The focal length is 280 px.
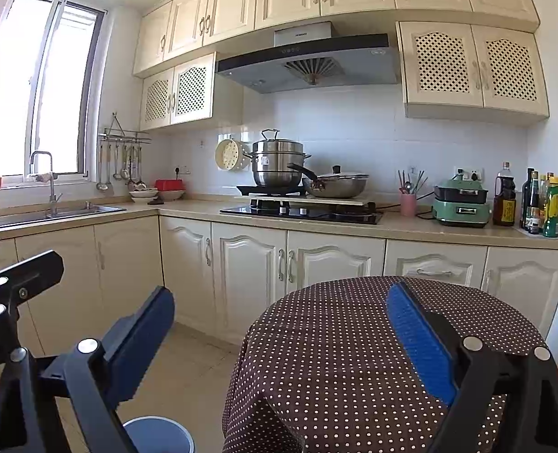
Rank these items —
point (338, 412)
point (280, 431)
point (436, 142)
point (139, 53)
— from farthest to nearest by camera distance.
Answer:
1. point (139, 53)
2. point (436, 142)
3. point (280, 431)
4. point (338, 412)

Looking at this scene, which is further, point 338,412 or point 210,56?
point 210,56

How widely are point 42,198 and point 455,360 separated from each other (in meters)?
1.85

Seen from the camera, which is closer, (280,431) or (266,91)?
(280,431)

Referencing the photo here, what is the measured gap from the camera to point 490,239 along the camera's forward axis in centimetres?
80.8

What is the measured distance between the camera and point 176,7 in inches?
57.45

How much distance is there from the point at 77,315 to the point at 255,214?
1032 millimetres

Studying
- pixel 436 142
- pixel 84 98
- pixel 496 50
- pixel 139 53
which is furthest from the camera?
pixel 139 53

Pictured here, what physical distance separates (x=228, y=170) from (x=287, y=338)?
5.428 ft

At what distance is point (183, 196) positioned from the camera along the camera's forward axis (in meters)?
2.16

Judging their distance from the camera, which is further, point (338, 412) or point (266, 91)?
point (266, 91)

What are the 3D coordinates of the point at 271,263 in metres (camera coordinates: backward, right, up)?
(-1.234, -0.033, -0.164)

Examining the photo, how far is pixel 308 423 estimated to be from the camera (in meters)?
0.27

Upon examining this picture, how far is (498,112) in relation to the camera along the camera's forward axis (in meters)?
0.94

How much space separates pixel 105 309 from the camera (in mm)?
1222

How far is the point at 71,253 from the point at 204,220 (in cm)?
69.6

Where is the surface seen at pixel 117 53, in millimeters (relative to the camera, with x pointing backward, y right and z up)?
(-1557, -1221, 1275)

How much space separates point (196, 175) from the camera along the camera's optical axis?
2096 mm

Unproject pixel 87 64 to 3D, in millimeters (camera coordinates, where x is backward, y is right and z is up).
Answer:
(-1450, -1410, 1155)

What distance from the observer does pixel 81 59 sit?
1413 millimetres

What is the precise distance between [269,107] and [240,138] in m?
0.30

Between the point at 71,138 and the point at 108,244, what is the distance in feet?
3.12

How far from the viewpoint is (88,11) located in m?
1.29
